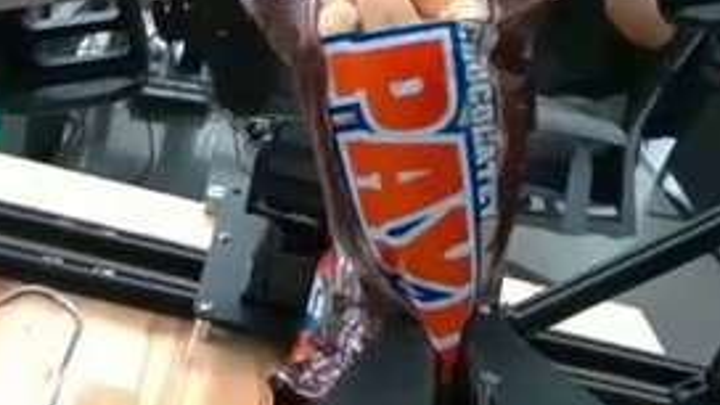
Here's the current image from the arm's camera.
The distance from the camera to the point at (160, 138) is 2706mm.
Looking through the camera, the point at (684, 358) is about 735mm away.
In the real scene, the point at (160, 138) and the point at (189, 154) are separated by 119mm, point to point.
The scene depth at the point at (628, 363) is 712mm.
In this photo, of the point at (522, 64) and the point at (189, 154), the more distant one is the point at (189, 154).
The point at (80, 165) lies at roughly 2356mm from the camera.
